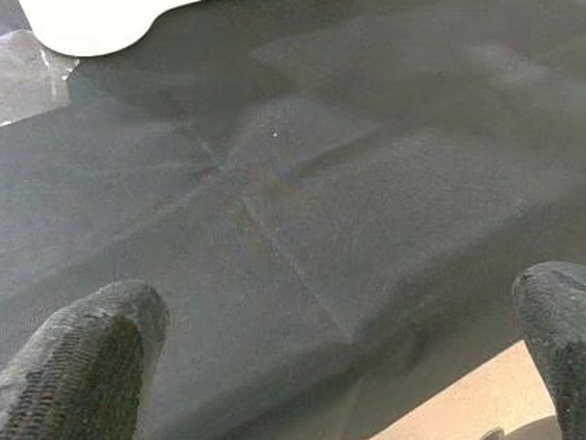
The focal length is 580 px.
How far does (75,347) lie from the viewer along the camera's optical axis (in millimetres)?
73

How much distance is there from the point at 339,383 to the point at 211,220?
0.076 m

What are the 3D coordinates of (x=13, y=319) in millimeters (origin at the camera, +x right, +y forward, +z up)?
(-92, 189, -33)

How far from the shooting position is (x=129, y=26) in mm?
264

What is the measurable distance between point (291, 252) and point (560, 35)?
0.619ft

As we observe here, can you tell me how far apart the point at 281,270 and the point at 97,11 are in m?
0.144

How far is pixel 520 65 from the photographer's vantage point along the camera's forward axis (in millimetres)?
273

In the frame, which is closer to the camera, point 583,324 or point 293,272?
point 583,324

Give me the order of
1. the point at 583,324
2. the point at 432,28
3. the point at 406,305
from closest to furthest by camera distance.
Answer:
the point at 583,324 < the point at 406,305 < the point at 432,28

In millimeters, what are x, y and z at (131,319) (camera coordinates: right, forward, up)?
(-24, 85, -15)

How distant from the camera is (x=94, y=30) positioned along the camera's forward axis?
0.845 feet

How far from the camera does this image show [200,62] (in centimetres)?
26.4

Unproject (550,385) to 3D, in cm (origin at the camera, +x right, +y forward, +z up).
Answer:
(4.0, 8.8, -2.6)

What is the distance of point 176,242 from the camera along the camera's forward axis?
209 millimetres

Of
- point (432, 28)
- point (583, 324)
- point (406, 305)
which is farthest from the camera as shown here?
point (432, 28)

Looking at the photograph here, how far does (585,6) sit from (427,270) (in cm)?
19.5

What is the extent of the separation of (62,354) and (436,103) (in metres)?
0.217

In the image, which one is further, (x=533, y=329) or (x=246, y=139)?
(x=246, y=139)

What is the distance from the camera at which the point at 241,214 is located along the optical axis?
21.7 cm

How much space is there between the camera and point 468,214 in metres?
0.223

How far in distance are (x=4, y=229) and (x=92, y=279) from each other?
0.134 ft

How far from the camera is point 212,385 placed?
0.181 meters

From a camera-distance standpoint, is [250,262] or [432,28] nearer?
[250,262]
